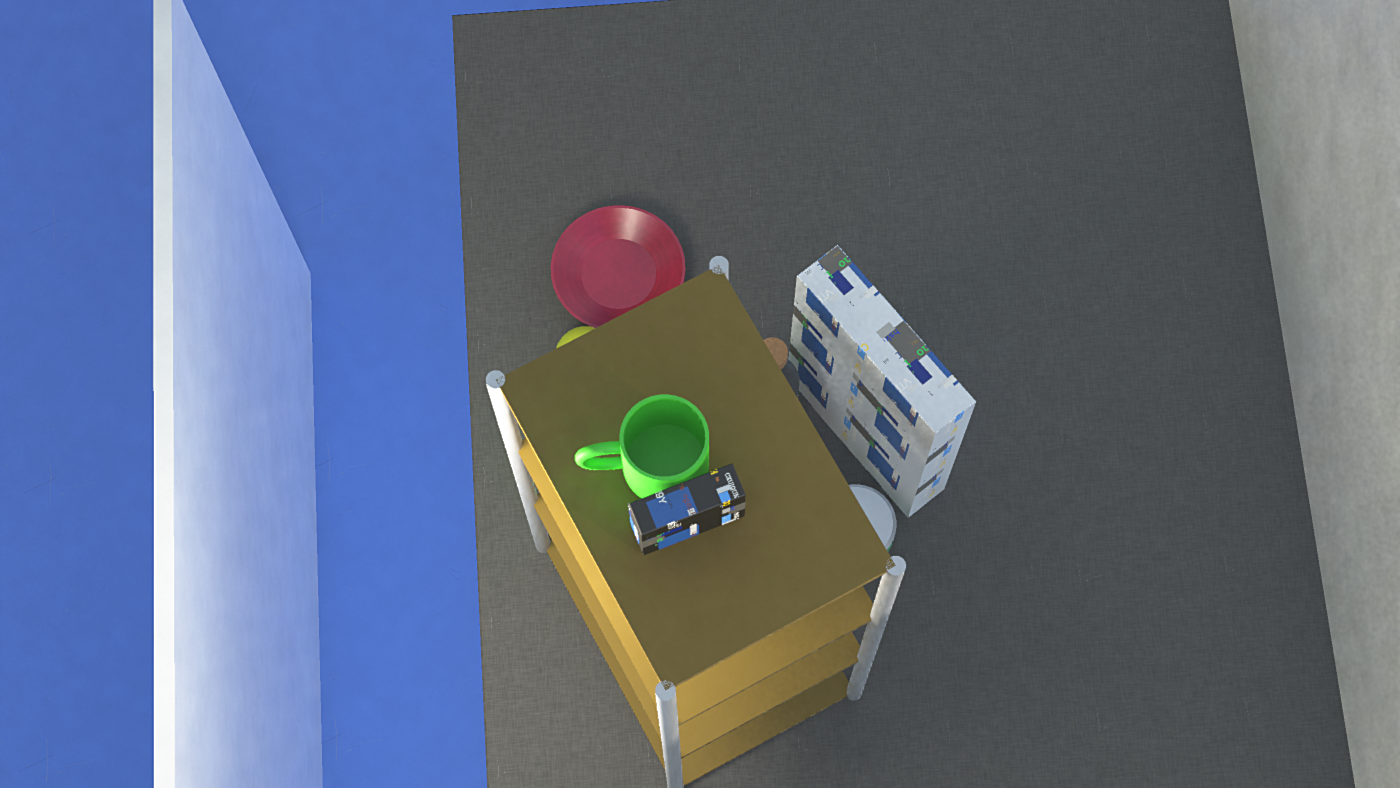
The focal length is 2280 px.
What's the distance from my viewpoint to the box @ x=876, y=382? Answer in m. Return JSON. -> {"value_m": 2.19}
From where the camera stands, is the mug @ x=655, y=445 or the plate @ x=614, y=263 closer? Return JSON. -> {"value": "mug"}
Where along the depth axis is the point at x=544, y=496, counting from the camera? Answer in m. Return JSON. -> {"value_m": 2.04}
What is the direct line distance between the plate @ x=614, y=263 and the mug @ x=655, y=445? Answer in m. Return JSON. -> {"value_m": 0.68}
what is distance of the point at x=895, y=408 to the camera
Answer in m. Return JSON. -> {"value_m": 2.19}
